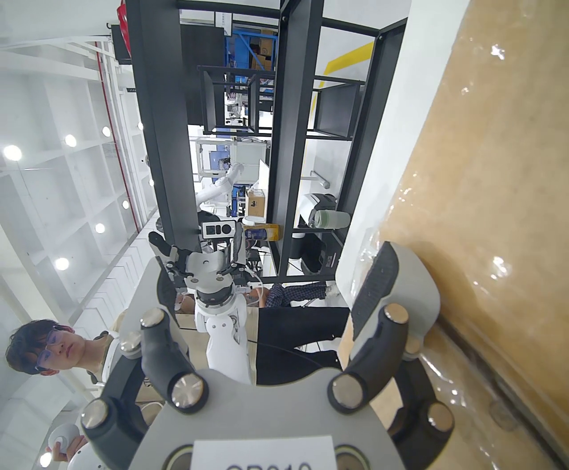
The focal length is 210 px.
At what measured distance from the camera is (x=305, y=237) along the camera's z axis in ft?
4.815

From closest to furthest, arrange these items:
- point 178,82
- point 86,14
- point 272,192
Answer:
point 178,82, point 272,192, point 86,14

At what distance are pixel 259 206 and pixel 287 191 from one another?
45.43 inches

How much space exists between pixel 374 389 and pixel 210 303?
36.0 cm

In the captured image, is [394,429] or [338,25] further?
[338,25]

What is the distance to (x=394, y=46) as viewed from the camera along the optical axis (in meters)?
0.651

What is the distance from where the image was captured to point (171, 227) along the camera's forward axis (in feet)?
1.857

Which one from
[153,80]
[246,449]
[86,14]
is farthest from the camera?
[86,14]

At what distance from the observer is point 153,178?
50.1 centimetres

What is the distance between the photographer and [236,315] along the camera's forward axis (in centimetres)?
42.2

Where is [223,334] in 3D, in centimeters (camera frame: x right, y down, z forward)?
(-11.0, 20.6, 40.9)

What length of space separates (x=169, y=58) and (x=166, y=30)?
0.060 meters

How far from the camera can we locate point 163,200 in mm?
531

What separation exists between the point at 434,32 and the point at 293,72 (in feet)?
1.129

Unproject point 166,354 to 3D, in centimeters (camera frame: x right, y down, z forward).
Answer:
(-3.6, 4.0, 6.5)

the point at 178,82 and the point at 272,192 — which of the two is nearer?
the point at 178,82

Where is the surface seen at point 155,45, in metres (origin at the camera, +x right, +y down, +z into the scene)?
(-0.276, -0.396, 0.444)

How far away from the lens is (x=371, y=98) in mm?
773

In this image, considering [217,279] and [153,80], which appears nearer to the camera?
[217,279]

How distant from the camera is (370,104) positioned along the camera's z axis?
0.784m

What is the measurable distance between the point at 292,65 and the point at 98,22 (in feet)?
12.673

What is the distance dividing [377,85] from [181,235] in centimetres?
83.2

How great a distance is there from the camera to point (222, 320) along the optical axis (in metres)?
0.408
